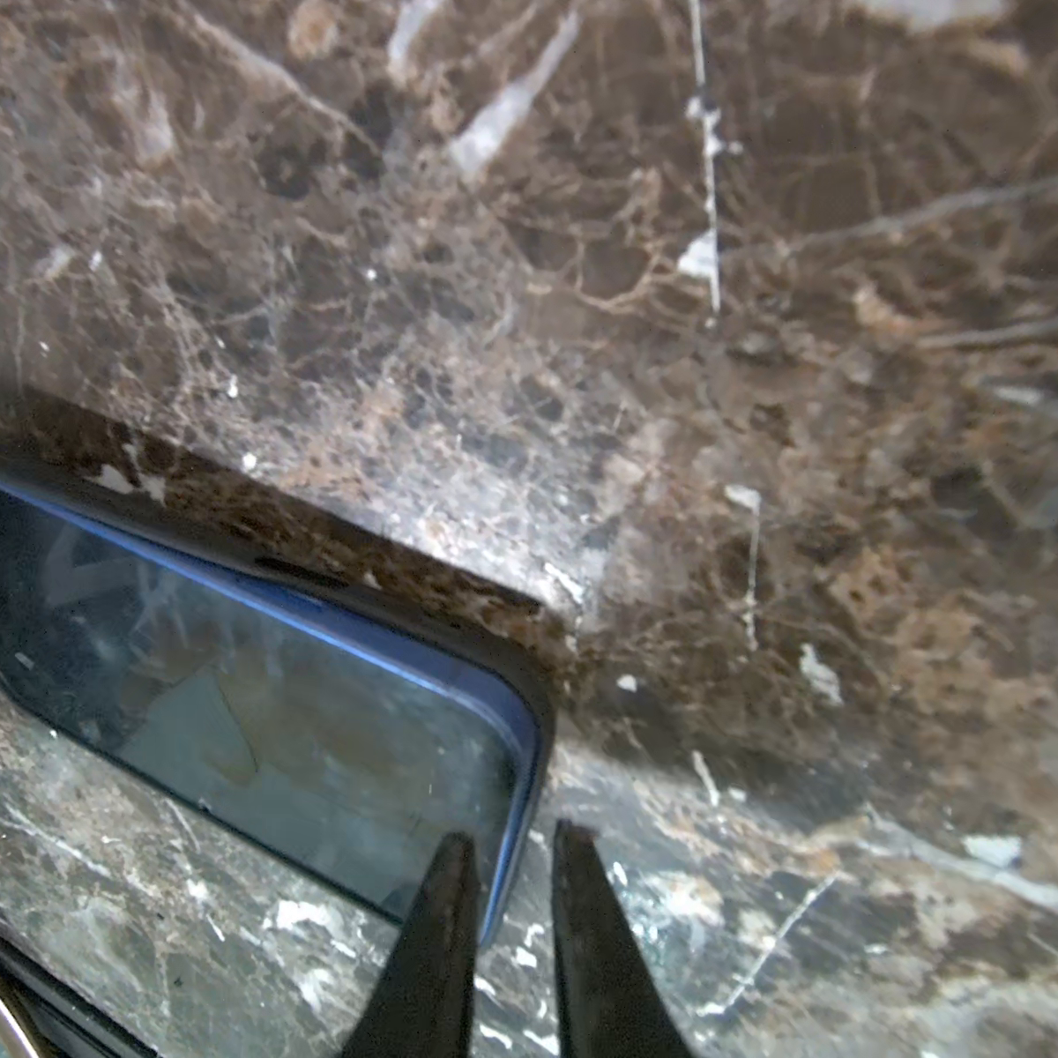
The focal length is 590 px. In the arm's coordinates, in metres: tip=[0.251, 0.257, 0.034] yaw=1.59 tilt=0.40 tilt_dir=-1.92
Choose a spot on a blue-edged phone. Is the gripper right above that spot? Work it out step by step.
Blue-edged phone: at (348, 725)
Going straight down, the gripper lands at: (530, 814)
Error right in the picture ≈ -0.035 m
Error up in the picture ≈ 0.010 m
Picture right, in the arm's axes = (cos(yaw), sin(yaw)) = (cos(1.59), sin(1.59)) = (-0.019, 1.000)
Picture up, in the arm's axes = (-sin(yaw), cos(yaw)) = (-1.000, -0.019)
Move = error right · picture right + error up · picture up = -0.035 · (-0.019, 1.000) + 0.010 · (-1.000, -0.019) = (-0.009, -0.035) m
New position = tip + move = (0.251, 0.257) + (-0.009, -0.035) = (0.242, 0.222) m
Distance to move = √((-0.009)² + (-0.035)²) = 0.036 m
Lined up (within 0.02 m)? 0.036 ≥ 0.02, so no
